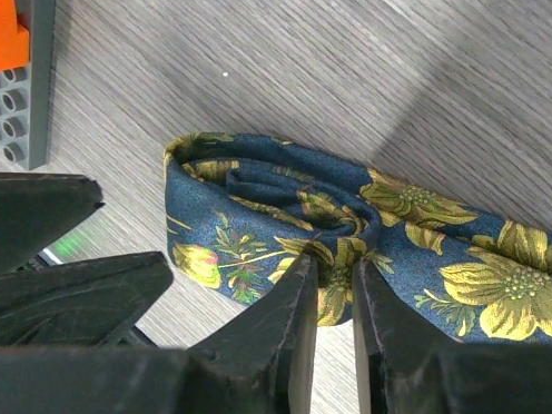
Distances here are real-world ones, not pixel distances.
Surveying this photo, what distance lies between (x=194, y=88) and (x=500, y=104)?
10.9cm

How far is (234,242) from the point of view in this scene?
0.15 meters

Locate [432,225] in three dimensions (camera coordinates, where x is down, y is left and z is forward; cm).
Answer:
(0.6, -4.7, 14.0)

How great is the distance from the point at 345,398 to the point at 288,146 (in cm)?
12.3

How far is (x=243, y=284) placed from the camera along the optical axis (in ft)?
0.51

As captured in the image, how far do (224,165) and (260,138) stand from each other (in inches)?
0.63

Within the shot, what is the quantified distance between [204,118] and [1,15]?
8.2 centimetres

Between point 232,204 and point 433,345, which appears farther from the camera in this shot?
point 232,204

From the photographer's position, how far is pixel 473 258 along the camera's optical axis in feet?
0.42

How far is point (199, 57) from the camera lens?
0.17 m

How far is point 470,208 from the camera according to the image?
136 millimetres

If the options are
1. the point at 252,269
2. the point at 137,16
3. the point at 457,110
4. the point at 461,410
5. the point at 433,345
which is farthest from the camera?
the point at 137,16

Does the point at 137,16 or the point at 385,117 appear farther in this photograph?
the point at 137,16

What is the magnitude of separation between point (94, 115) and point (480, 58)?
16.7 cm

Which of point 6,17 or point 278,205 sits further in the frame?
point 6,17

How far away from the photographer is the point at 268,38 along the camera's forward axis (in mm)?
154

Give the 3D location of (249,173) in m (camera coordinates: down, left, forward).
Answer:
(-0.011, 0.008, 0.156)

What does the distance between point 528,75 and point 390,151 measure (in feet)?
0.15

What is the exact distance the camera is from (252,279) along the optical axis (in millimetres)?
153

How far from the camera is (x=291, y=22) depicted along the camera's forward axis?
0.482ft

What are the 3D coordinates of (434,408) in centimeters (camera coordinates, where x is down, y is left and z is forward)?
(1.6, -1.2, 3.5)

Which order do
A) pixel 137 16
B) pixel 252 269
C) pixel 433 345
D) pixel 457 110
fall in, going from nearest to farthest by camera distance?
pixel 433 345 < pixel 457 110 < pixel 252 269 < pixel 137 16

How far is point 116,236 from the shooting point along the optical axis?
0.849 ft
